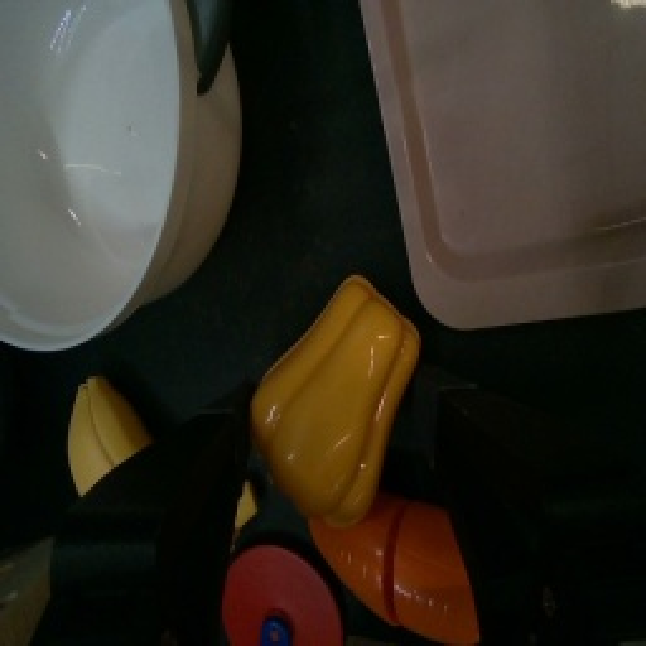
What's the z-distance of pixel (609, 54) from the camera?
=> approx. 12.9 centimetres
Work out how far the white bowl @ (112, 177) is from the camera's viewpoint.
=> approx. 17.9 centimetres
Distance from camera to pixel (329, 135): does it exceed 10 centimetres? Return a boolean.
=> true
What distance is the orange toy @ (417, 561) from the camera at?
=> approx. 14.3 centimetres
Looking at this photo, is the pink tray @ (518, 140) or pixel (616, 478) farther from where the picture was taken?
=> the pink tray @ (518, 140)
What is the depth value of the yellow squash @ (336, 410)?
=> approx. 13.3 centimetres
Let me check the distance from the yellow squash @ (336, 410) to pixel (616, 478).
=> approx. 7.8 centimetres
